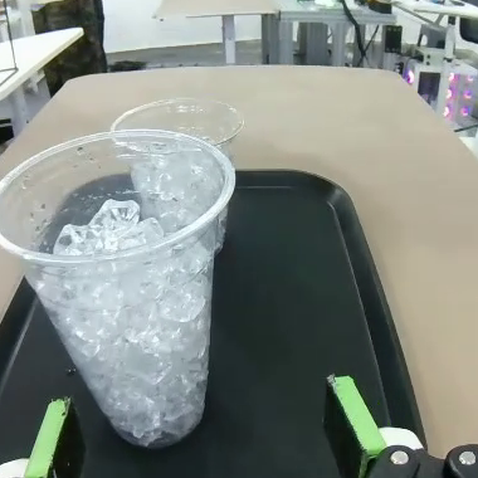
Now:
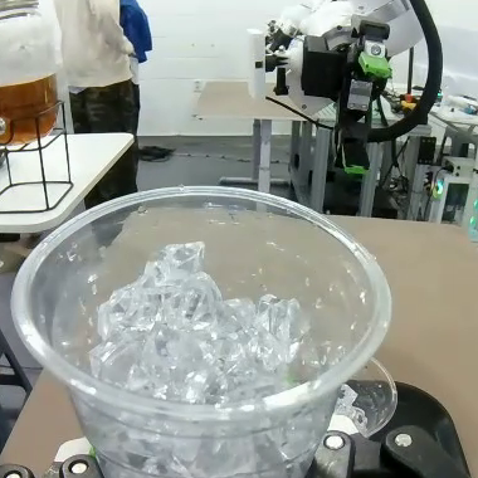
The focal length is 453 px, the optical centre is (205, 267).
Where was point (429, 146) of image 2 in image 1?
[395, 35]
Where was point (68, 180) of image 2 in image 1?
[13, 67]
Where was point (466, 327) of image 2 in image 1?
[384, 138]
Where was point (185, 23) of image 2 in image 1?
out of view
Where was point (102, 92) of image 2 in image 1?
[62, 6]
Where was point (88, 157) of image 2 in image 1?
[36, 49]
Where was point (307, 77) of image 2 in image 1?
out of view
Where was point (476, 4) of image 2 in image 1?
out of view
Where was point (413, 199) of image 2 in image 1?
hidden
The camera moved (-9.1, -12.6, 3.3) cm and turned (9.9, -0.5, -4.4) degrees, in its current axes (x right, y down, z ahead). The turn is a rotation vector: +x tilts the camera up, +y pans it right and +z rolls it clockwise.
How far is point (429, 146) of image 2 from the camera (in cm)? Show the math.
Match in image 1: (395, 35)
Lens distortion: too large to triangulate
Estimated depth ≈ 207.9 cm
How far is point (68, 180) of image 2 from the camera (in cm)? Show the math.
Match in image 1: (13, 67)
Lens distortion: too large to triangulate
Estimated depth ≈ 87.2 cm
